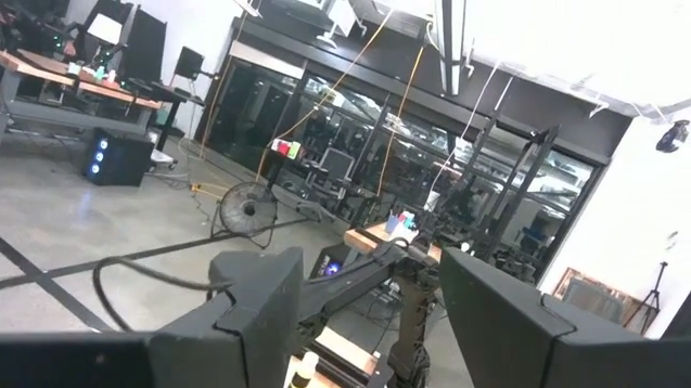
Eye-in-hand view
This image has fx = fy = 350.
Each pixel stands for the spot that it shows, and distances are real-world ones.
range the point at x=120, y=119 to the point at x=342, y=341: 3424 mm.
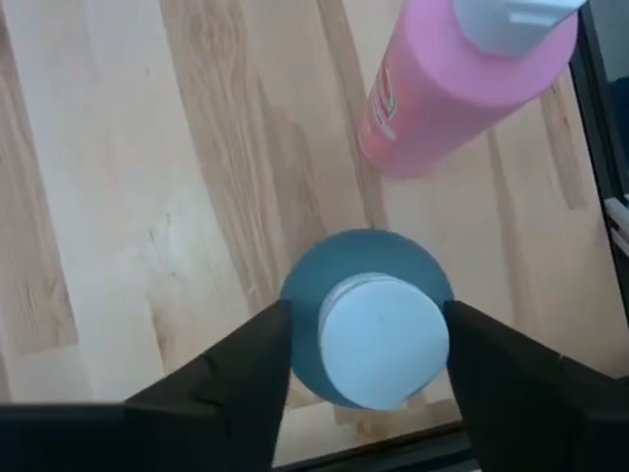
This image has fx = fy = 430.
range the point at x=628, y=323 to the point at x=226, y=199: 256 mm.
